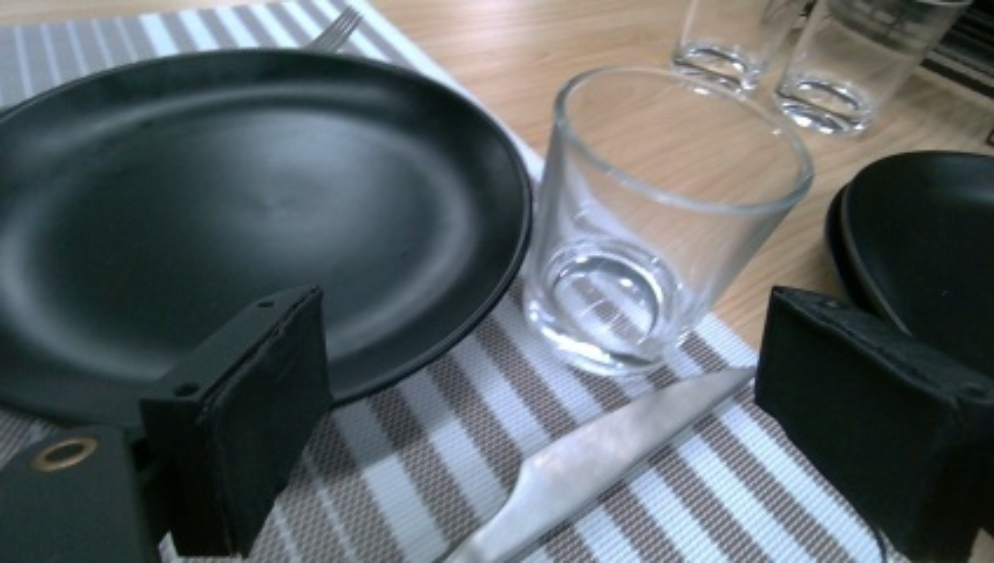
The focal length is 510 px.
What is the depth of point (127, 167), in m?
0.214
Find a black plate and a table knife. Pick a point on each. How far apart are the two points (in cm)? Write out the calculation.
Black plate: at (237, 212), depth ≈ 20.9 cm
Table knife: at (587, 458), depth ≈ 15.7 cm
Difference across the image ≈ 15.8 cm
Depth difference = 20.9 − 15.7 = 5.2 cm
Straight-line distance = √(difference across the image² + depth difference²) = √(15.8² + 5.2²) = 16.6 cm
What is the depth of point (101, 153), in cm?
21.3
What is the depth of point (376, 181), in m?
0.231
